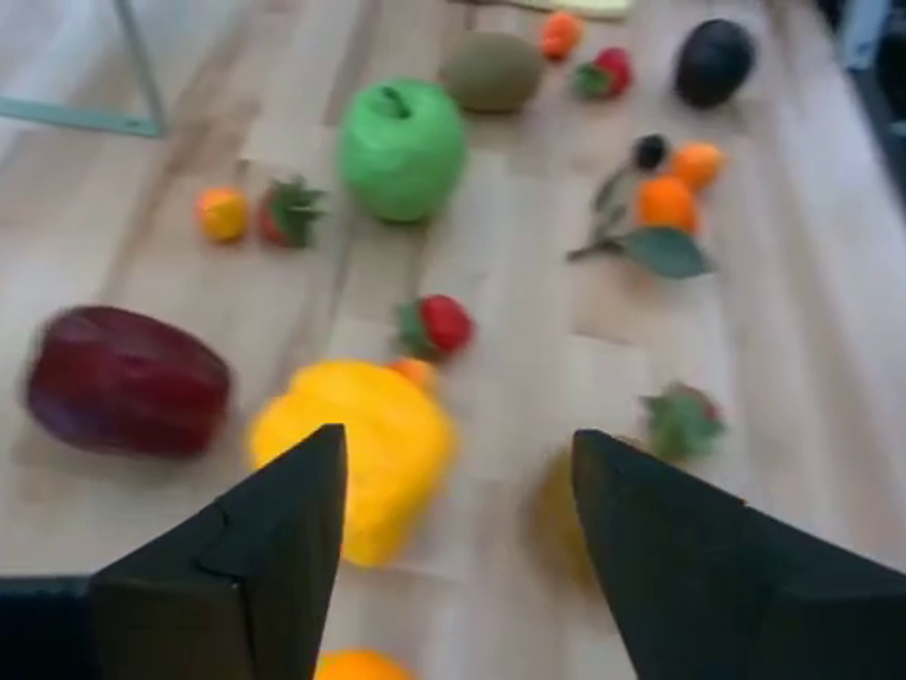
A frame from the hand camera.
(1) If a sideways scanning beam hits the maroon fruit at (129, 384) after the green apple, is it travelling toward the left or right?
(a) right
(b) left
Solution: (b) left
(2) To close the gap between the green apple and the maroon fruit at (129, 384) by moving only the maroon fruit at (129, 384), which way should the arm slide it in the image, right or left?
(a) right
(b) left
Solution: (a) right
